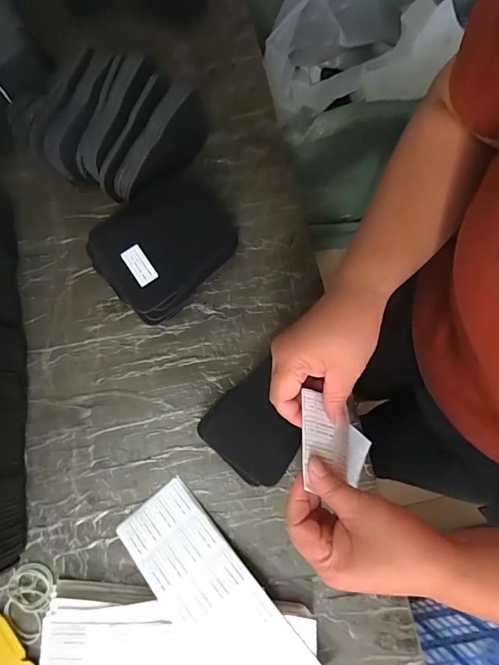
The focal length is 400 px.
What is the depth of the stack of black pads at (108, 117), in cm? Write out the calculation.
Edges: (61, 176), (179, 79)
Actual span ≈ 17.9 cm
Span in pixels = sqrt((179 - 61)^2 + (176 - 79)^2) = 153 px
Distance from the camera = focal length * actual span / span in pixels = 400 * 17.9 / 153 = 46.8 cm
